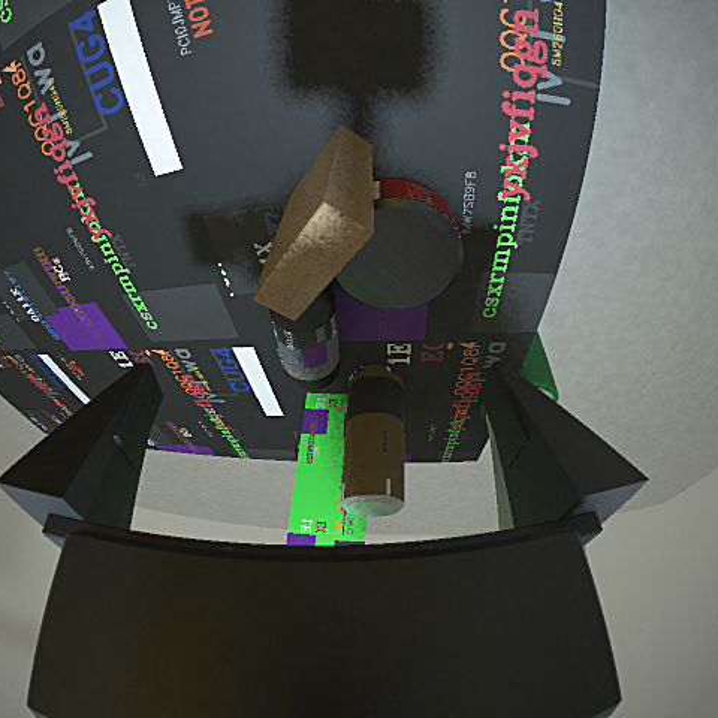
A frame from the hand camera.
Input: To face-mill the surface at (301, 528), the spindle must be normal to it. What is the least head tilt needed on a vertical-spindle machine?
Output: 90°
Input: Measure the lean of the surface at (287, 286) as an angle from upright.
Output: 90°
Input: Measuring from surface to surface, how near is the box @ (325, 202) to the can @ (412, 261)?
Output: 0.7 centimetres
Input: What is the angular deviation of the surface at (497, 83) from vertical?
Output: 90°
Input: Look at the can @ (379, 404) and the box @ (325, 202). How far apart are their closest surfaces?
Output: 16.2 centimetres
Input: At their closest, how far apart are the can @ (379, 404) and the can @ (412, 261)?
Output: 9.7 centimetres
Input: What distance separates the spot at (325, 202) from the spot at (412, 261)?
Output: 10.9 centimetres
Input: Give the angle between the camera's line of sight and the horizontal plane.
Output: 39°
